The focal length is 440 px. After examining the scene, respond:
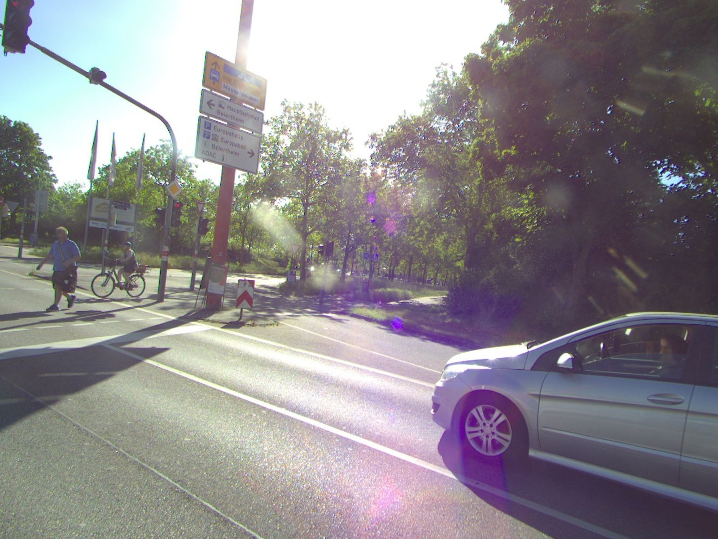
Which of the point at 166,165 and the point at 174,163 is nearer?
the point at 166,165

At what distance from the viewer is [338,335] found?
11.7 meters

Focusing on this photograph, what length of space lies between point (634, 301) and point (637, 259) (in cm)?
285

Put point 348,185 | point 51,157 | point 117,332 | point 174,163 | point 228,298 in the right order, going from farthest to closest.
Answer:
point 51,157 → point 174,163 → point 348,185 → point 228,298 → point 117,332

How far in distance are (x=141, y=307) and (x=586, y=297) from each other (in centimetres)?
1407

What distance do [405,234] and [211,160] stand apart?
22.6 meters

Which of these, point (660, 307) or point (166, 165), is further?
point (166, 165)

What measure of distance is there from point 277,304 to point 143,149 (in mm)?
24435

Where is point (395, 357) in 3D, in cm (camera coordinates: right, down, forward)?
(77, 181, 936)

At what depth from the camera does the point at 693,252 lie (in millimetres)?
14802

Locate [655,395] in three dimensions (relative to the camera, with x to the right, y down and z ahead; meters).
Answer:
(2.31, 0.94, 3.33)

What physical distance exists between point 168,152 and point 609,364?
4328 centimetres

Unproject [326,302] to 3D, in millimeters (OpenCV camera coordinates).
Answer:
(-1677, 1677, 23529)

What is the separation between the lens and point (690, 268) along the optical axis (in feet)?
44.8

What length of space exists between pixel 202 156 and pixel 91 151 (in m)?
26.8

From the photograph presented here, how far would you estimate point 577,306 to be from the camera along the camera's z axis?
13.5 meters

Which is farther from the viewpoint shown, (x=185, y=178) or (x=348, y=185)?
(x=185, y=178)

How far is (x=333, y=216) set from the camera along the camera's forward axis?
32.8m

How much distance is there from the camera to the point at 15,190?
57224mm

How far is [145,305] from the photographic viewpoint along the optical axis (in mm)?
13237

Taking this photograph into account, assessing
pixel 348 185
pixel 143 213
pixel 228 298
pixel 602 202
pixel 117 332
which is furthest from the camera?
pixel 143 213

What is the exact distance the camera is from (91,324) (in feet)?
29.0

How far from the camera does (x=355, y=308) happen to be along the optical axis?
19.6 meters
